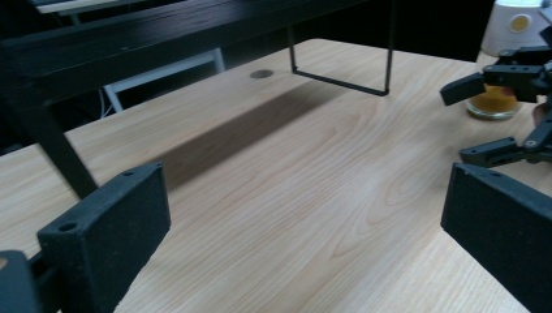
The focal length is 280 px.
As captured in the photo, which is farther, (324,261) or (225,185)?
(225,185)

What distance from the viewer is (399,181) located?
0.830 ft

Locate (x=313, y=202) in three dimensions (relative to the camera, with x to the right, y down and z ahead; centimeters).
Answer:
(3.1, 3.9, 24.1)

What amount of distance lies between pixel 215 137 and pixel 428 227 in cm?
23.5

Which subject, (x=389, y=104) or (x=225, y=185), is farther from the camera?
(x=389, y=104)

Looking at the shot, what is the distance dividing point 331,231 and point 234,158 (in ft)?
0.429

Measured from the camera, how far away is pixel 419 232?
0.689ft

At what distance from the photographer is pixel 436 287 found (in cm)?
17.7

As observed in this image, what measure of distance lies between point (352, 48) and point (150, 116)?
15.65 inches

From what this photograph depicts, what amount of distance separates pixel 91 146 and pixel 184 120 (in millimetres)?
112

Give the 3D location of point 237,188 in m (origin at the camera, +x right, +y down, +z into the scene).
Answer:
(-0.036, 0.029, 0.262)

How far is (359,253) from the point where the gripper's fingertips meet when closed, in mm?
117

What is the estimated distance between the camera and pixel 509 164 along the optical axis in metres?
0.261

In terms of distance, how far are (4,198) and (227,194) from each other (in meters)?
0.247

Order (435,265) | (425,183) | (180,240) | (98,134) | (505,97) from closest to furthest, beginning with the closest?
(435,265), (180,240), (425,183), (505,97), (98,134)

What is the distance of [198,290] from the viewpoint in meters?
0.187

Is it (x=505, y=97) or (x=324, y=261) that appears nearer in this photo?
(x=324, y=261)

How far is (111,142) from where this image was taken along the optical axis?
341 millimetres

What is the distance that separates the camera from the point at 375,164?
274mm

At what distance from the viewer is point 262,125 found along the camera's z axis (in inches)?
13.65

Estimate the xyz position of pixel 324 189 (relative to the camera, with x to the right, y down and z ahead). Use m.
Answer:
(0.043, 0.029, 0.253)

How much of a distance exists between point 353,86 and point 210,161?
23.8 cm

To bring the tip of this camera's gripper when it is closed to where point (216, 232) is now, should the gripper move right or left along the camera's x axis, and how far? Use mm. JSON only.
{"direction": "left", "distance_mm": 57}

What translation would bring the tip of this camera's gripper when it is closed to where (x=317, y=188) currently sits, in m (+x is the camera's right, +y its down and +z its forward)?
(0.027, 0.021, 0.141)

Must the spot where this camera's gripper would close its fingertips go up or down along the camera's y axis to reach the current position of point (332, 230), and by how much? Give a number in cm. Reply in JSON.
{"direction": "down", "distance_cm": 4.9}

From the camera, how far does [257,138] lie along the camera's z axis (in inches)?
12.81

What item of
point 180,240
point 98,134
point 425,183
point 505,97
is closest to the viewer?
point 180,240
